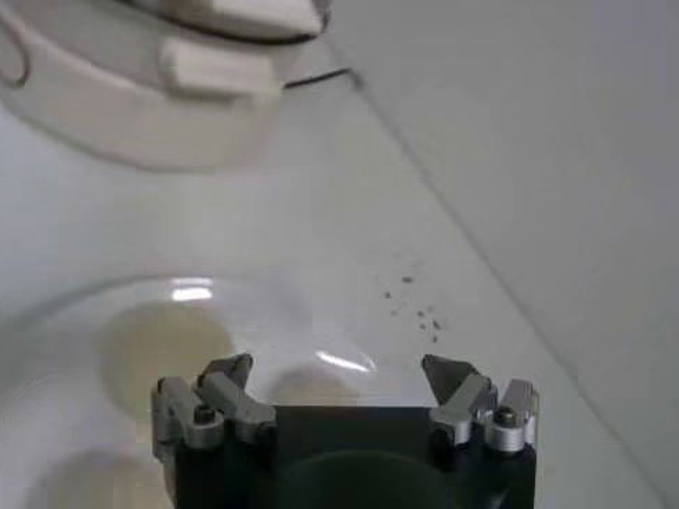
Between the bun @ column 154, row 346 and pixel column 501, row 356, the one more in the foreground is the bun @ column 154, row 346.
The range from the camera to pixel column 246, row 29 is 31.5 cm.
In camera coordinates, pixel column 281, row 354 has a depth of 35.0 cm.
Checking pixel column 627, row 452 against pixel column 288, row 90, the farther from the camera turns out to be pixel column 288, row 90.
The camera sees pixel column 519, row 274 at a depth of 56.6 cm.
The vector from the bun @ column 154, row 346 to pixel column 627, row 452 has a length of 50.2 cm.
Taking depth into account, pixel column 281, row 354 and pixel column 288, row 90 are 39.1 cm apart.
